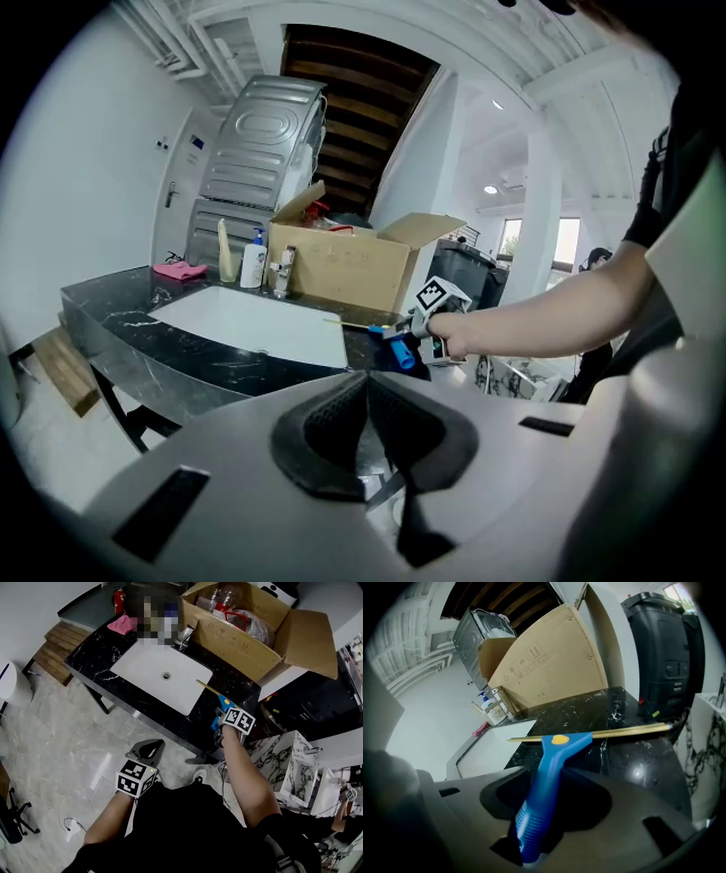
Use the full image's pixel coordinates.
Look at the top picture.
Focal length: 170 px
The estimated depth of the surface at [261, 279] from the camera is 574 mm.
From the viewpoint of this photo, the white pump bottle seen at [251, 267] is 501 mm away.
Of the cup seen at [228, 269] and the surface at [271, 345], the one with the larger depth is the cup seen at [228, 269].
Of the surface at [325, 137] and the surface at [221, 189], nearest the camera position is the surface at [221, 189].
